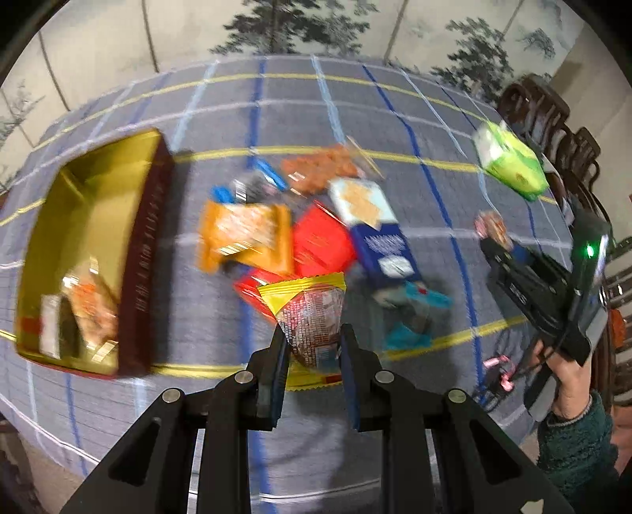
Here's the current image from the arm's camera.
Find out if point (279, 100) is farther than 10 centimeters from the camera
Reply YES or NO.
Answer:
YES.
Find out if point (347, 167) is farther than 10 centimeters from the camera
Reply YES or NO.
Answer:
YES.
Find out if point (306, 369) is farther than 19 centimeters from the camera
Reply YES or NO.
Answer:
NO.
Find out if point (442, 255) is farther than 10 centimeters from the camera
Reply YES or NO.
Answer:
YES.
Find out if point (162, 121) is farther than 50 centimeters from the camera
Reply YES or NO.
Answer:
NO.
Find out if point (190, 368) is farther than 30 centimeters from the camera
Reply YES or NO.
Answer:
NO.
